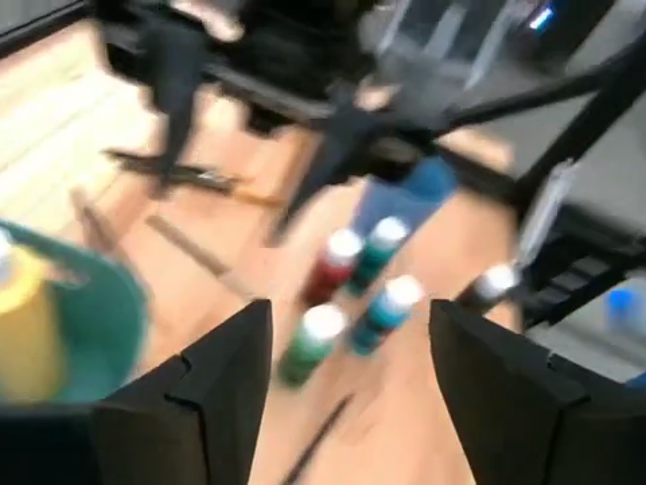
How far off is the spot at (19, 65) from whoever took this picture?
54.2 cm

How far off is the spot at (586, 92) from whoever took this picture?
54.3 cm

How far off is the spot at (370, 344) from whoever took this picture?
41.9 cm

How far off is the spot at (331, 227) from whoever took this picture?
53.9 cm

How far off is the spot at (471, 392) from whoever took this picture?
8.4 cm

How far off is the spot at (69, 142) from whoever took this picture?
48.9 cm

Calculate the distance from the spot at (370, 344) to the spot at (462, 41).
210.3 cm

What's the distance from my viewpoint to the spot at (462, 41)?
211.8 cm

